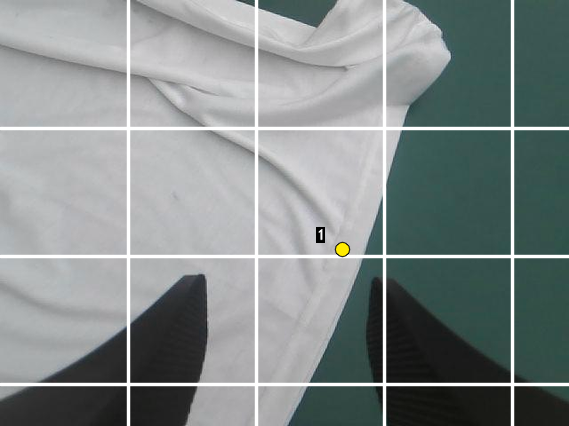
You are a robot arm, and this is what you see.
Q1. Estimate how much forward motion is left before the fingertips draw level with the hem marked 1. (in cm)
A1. About 18.1 centimetres, forward only.

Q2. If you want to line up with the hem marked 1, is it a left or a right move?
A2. For the hem marked 1, it's right.

